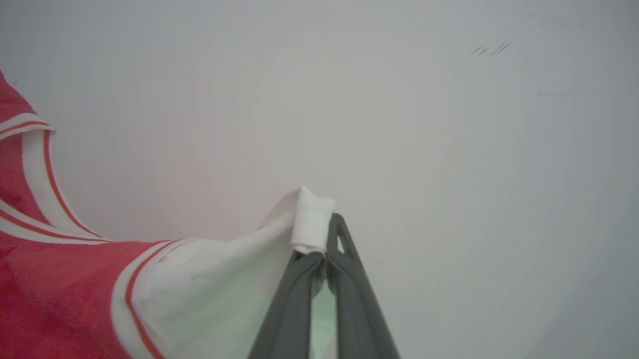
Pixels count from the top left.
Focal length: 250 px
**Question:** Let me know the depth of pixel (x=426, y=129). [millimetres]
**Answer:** Close to 370 mm.

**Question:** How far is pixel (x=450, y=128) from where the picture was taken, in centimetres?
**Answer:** Estimated at 36.8 cm.

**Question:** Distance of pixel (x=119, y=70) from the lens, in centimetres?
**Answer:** Its depth is about 37.6 cm.

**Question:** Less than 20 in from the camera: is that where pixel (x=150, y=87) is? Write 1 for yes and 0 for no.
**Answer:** 1

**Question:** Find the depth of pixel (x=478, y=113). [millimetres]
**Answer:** Maybe 363 mm.

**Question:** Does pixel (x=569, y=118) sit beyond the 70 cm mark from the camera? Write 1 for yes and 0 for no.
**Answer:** 0

